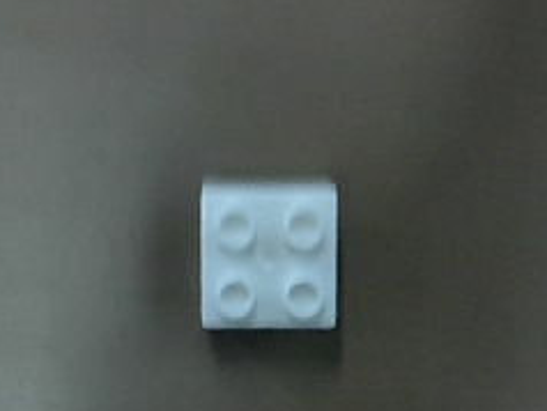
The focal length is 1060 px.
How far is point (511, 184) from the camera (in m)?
0.260
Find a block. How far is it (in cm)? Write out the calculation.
Pixel: (274, 258)
Endpoints: (270, 182), (270, 329)
Apparent size = 329 − 182 = 147 px
Real size ≈ 3.6 cm
Depth = focal length × real size / apparent size = 1060 × 3.6 / 147 = 26.0 cm
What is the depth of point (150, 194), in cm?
26.4
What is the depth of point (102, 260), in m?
0.267
